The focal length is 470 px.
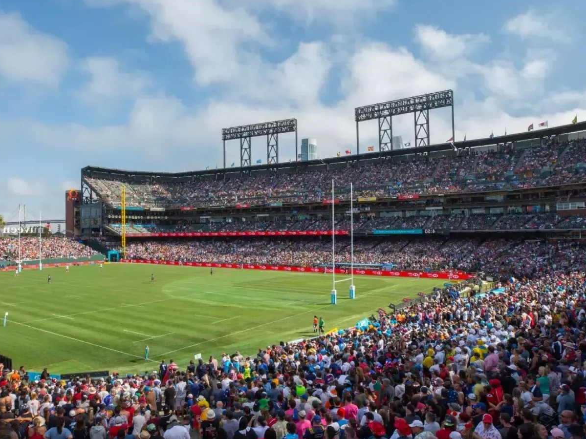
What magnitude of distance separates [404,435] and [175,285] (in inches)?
1874

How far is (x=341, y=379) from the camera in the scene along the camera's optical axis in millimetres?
13976

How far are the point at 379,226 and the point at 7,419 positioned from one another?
244 feet

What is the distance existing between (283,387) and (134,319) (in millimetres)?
24591

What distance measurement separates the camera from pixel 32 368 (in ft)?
74.5

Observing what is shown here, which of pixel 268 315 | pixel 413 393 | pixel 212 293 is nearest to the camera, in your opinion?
pixel 413 393

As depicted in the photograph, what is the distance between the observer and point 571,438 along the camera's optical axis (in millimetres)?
7830

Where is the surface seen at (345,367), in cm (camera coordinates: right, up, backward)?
(171, -492, -1570)

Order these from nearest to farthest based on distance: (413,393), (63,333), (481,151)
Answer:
1. (413,393)
2. (63,333)
3. (481,151)

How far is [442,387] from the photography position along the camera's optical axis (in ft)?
39.6

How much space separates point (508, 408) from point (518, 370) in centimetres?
456

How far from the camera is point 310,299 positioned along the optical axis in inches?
1750

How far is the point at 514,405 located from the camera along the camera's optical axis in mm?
9912

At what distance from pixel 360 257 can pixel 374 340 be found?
52590 mm

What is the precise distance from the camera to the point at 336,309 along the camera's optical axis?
129 feet

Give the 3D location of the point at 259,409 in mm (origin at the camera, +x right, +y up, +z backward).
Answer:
(-842, -4653, -11370)

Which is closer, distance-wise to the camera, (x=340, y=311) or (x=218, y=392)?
(x=218, y=392)

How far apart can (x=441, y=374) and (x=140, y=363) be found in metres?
16.2

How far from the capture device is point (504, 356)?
15.1 m

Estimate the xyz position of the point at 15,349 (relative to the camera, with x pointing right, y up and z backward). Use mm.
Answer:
(-16112, -7564, -25802)

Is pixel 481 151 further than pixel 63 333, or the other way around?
pixel 481 151

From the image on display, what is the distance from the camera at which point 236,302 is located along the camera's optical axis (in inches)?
1669

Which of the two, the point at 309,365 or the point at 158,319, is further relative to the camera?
the point at 158,319
